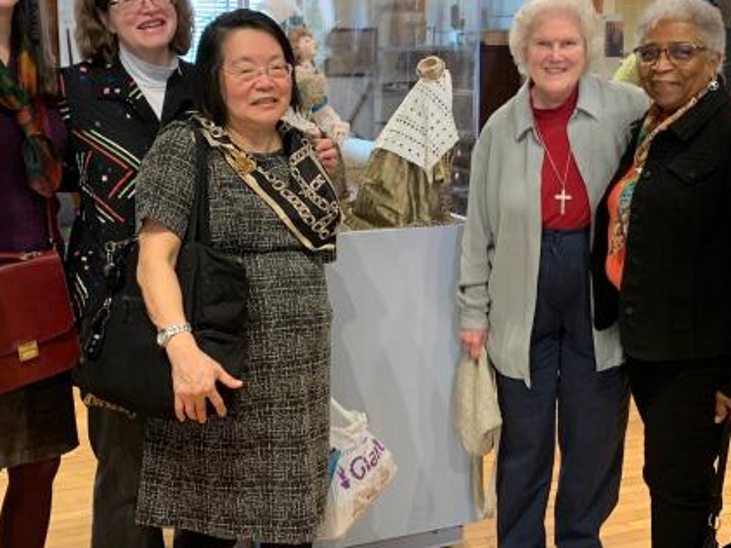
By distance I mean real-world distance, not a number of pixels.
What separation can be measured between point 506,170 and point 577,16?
1.22ft

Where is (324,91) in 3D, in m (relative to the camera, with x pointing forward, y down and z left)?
(2.55, -0.47, 0.10)

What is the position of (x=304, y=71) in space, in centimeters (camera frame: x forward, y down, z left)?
(252, -51, 16)

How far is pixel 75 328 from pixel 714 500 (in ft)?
4.45

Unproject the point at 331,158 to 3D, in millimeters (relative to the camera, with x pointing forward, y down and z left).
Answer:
(2123, -246, 72)

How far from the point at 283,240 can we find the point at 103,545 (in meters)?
0.85

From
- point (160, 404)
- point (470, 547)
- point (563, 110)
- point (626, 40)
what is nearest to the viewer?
point (160, 404)

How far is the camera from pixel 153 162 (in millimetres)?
1804

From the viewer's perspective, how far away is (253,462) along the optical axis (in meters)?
1.91

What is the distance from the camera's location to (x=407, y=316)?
8.40ft

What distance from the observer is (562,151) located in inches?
88.4

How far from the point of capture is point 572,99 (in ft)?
7.42

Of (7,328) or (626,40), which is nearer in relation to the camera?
(7,328)

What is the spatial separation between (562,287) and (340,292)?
0.55 meters

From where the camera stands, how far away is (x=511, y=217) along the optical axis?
7.50ft

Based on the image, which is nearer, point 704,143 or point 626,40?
point 704,143

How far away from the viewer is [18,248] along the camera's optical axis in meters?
1.87

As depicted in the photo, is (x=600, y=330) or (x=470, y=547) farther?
(x=470, y=547)

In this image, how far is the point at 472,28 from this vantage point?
4.04 meters

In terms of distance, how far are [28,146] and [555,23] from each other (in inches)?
44.5

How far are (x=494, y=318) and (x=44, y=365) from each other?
3.45 feet

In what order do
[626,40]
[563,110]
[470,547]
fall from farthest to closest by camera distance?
1. [626,40]
2. [470,547]
3. [563,110]

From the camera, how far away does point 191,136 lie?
182 cm
